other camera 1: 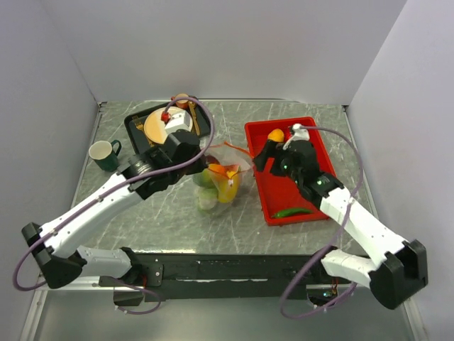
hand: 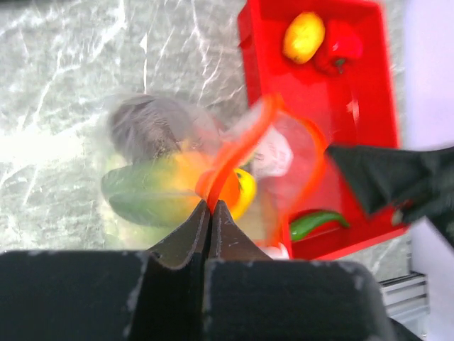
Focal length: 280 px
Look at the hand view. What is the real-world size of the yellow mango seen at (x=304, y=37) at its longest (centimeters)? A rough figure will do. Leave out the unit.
9
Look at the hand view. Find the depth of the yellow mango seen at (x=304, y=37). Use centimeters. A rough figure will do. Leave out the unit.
45
